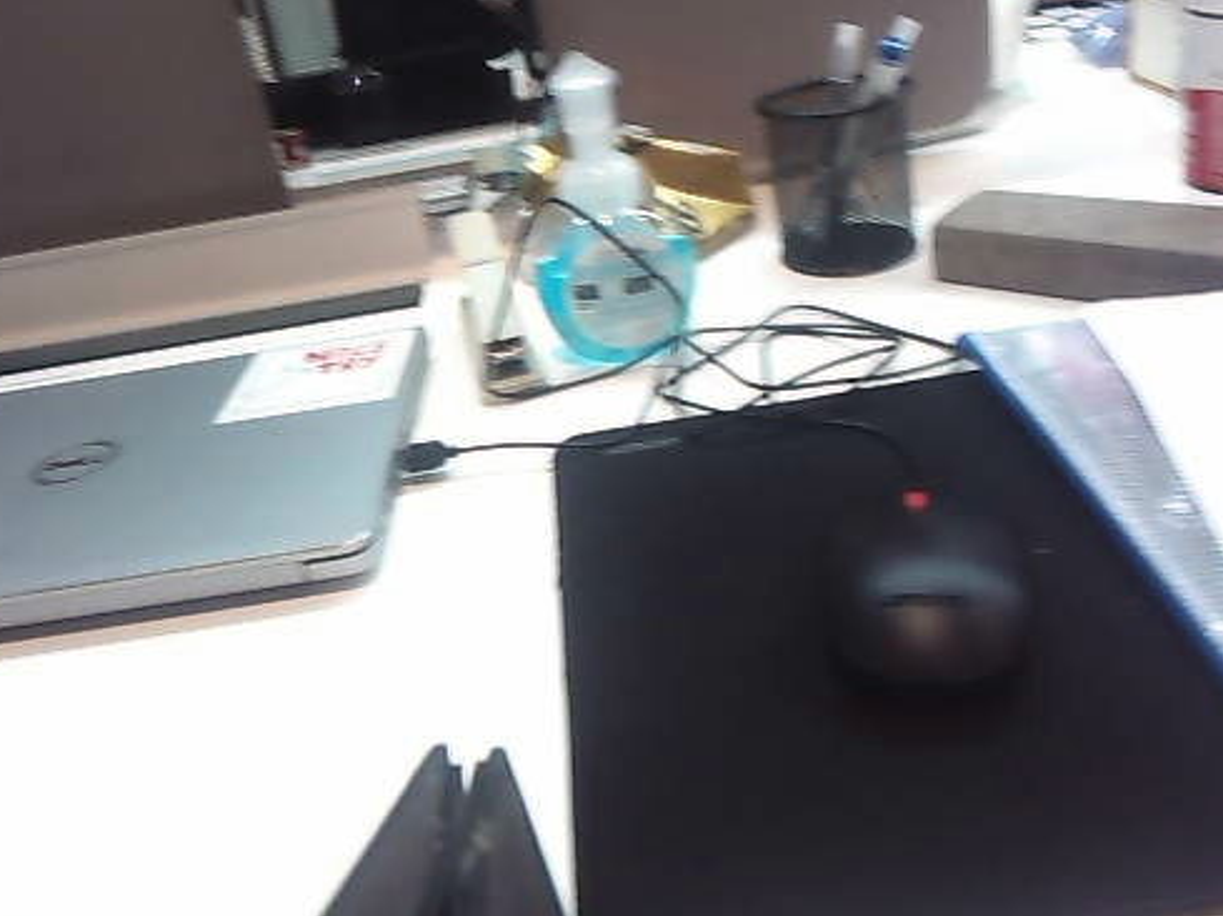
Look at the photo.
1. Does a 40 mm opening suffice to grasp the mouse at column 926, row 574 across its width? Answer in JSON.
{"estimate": false}
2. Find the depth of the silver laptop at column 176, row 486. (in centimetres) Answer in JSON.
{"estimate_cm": 51.7}
